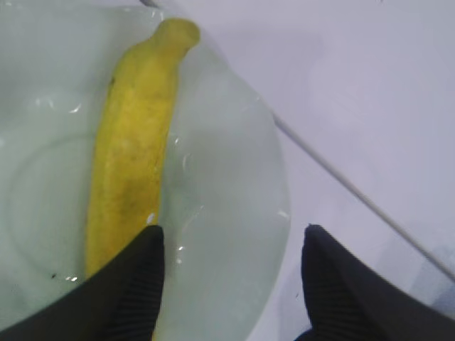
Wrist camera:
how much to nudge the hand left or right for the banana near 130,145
0.055 meters to the left.
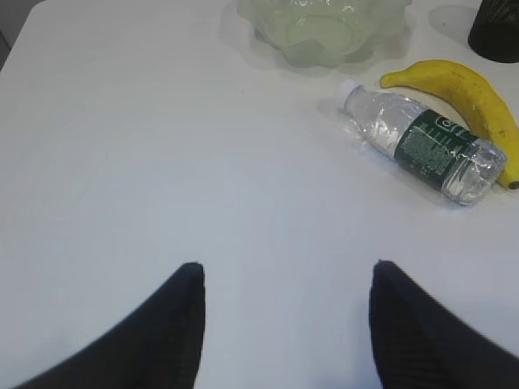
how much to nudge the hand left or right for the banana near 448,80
0.182 meters to the right.
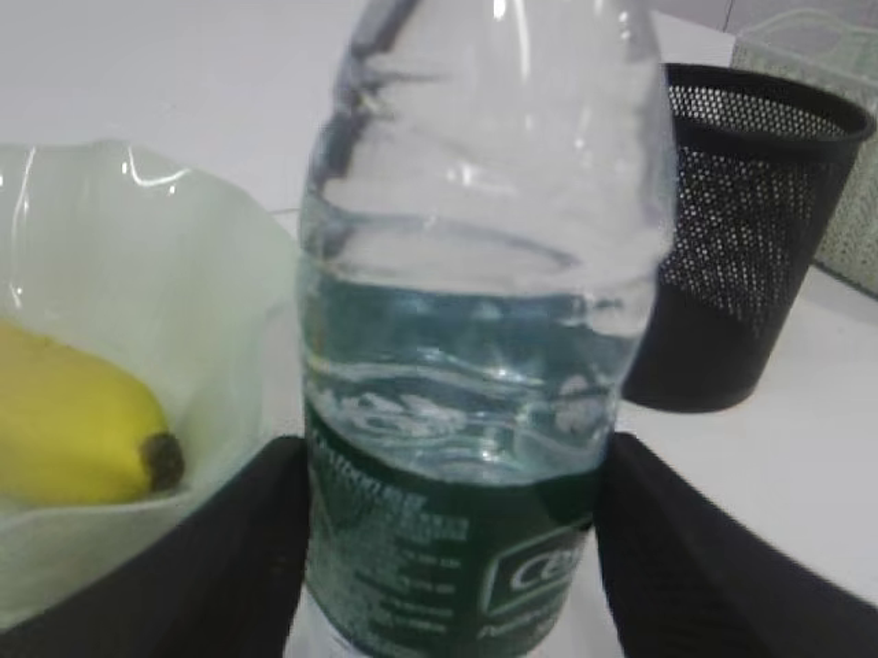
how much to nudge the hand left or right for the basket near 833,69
0.173 meters to the right.
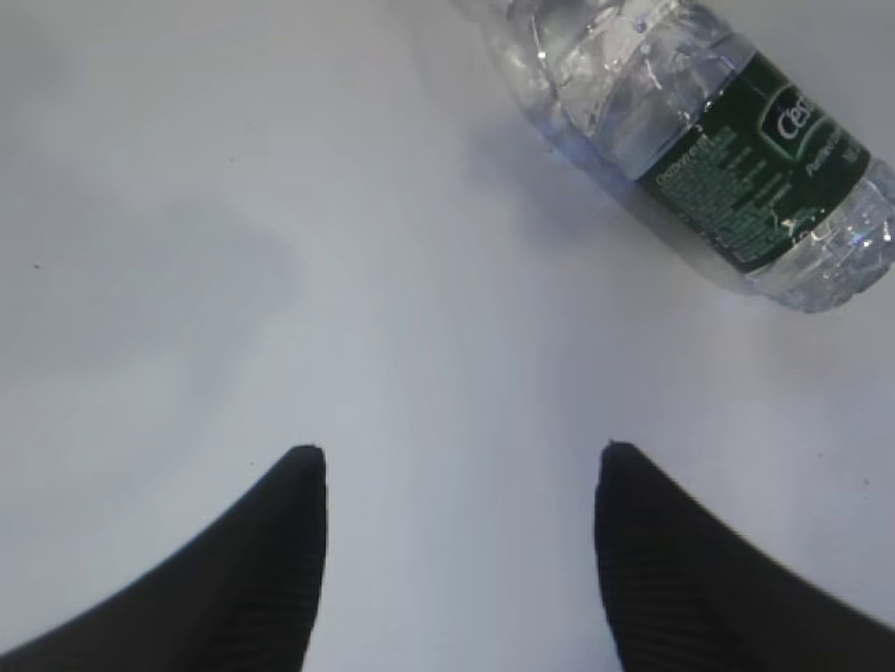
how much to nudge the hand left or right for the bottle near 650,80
0.066 meters to the right.
